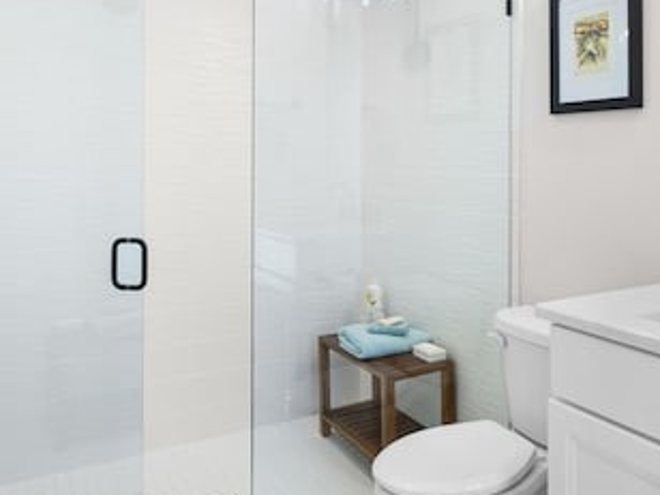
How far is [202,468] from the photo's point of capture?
2624mm

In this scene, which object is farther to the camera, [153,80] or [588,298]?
[153,80]

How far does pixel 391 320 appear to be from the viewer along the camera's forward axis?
235 centimetres

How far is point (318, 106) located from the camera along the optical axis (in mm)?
2031

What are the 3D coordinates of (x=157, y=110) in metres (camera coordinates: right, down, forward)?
(-0.69, -0.56, 2.57)

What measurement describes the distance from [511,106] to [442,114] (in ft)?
0.80

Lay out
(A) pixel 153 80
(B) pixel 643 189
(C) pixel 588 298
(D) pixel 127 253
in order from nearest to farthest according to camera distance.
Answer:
(C) pixel 588 298
(B) pixel 643 189
(D) pixel 127 253
(A) pixel 153 80

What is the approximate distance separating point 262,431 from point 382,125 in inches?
42.4

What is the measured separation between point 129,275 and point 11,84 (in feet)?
2.21

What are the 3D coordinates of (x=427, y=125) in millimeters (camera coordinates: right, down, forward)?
(357, -448, 2281)

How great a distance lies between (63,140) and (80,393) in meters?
0.75

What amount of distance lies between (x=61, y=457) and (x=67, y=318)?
39 cm

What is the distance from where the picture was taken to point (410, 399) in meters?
2.37

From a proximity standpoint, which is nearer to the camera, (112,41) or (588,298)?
(588,298)

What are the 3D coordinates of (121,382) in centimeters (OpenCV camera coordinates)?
(-66, 42, 213)

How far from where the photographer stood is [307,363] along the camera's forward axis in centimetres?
218

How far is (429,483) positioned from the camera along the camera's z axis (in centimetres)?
166

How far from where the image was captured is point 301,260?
2068 millimetres

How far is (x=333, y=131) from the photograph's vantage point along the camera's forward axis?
2065 mm

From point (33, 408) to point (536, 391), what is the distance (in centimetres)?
140

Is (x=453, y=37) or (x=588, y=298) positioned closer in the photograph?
(x=588, y=298)

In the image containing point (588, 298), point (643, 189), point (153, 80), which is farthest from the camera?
point (153, 80)

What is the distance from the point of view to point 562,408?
4.61 feet
